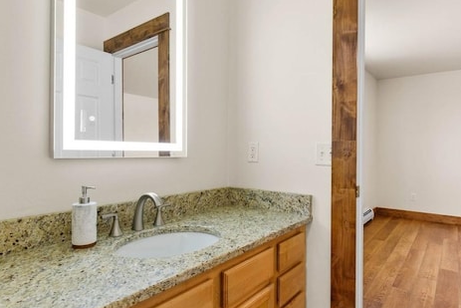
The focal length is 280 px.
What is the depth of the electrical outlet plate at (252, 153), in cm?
170.2
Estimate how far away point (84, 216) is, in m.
0.96
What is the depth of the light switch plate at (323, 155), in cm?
144.0
